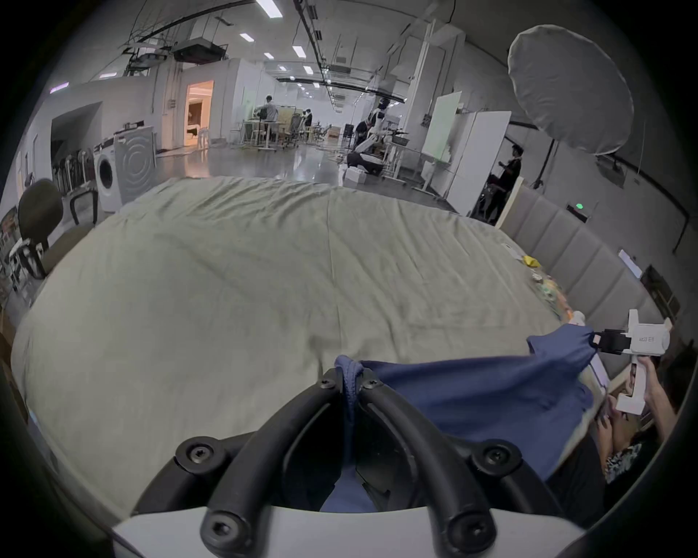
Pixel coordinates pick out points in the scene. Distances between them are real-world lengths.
Q1. Calculate the distance from the spot at [367, 143] to the spot at [275, 259].
A1. 386.8 centimetres.

Q2. Please determine whether the spot at [200, 242] is closer to the camera than the spot at [376, 383]. Reply YES or NO.
A2. NO.

Q3. Compared with the spot at [378, 171], is the spot at [275, 259] closer to the camera? Reply YES or NO.
A3. YES.

Q4. From the camera, how far is the spot at [500, 174]?
A4. 287.5 centimetres.

